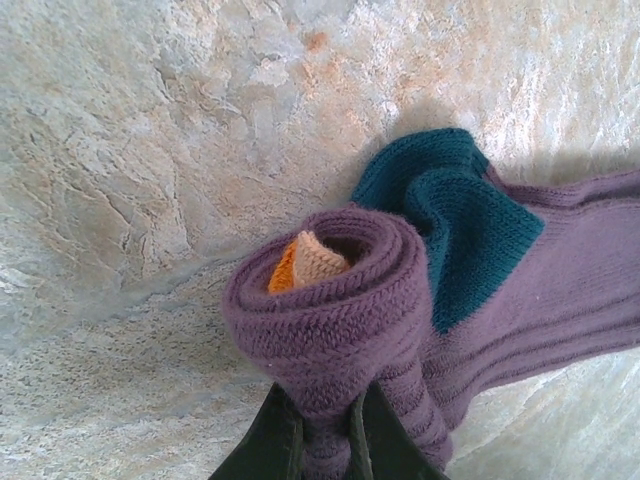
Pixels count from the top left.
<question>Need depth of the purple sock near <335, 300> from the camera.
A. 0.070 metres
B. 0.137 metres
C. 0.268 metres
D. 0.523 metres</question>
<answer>A</answer>
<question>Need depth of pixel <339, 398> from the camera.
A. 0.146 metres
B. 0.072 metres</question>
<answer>B</answer>
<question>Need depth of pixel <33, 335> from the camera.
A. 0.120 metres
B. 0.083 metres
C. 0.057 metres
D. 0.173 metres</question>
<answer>B</answer>
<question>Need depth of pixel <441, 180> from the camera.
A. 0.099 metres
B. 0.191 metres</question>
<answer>A</answer>
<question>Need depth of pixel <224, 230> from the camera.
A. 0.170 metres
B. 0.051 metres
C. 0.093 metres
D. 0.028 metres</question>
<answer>C</answer>
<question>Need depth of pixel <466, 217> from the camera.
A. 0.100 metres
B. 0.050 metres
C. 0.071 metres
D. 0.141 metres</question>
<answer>A</answer>
